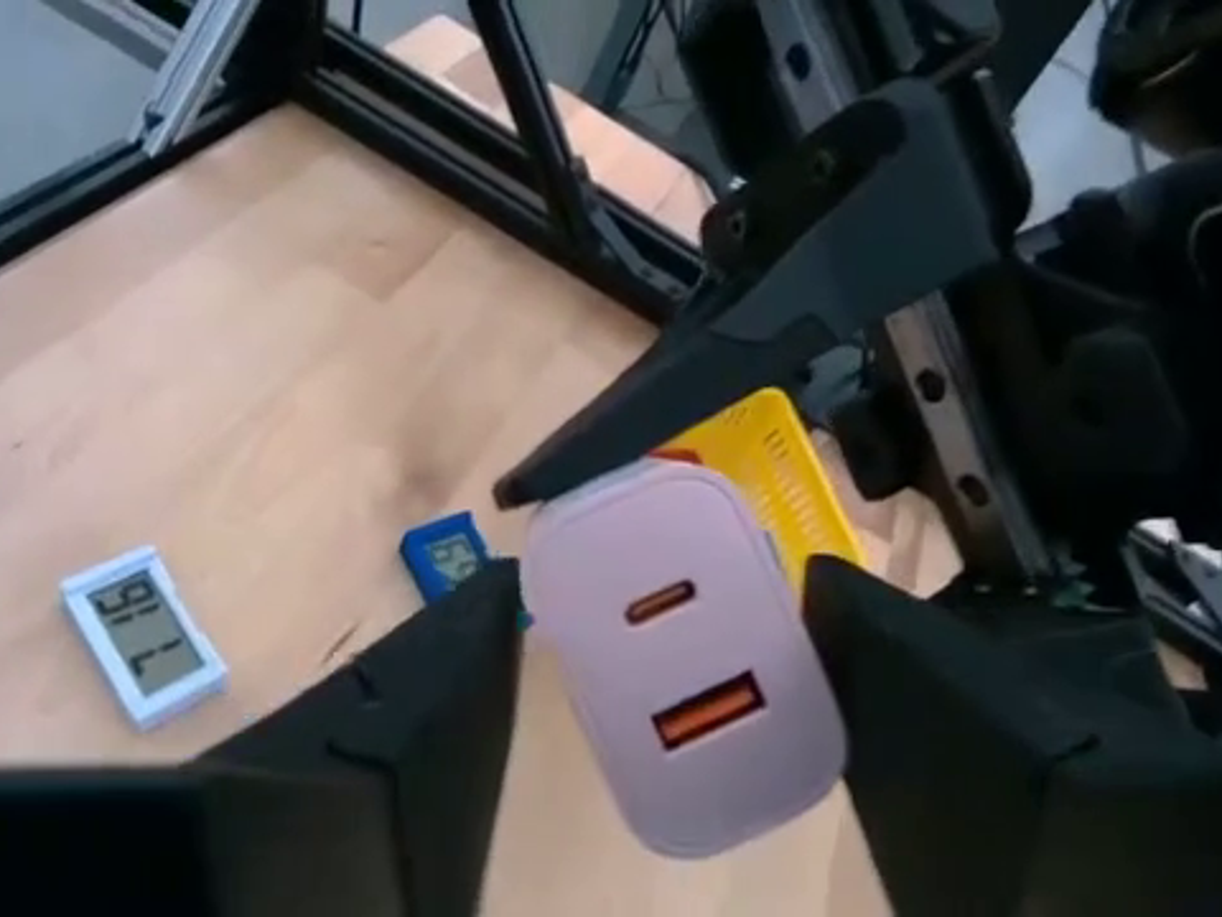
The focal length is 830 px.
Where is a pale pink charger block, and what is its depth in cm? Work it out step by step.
Position in the image: (681, 668)
Edges: (601, 477), (768, 832)
Size in pixels = sqrt((768 - 601)^2 + (832 - 477)^2) = 392 px
Physical size ≈ 4.5 cm
Distance from the camera = focal length * physical size / size in pixels = 830 * 4.5 / 392 = 9.5 cm
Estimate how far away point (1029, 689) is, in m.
0.069
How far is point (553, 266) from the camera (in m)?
0.540
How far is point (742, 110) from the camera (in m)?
0.171
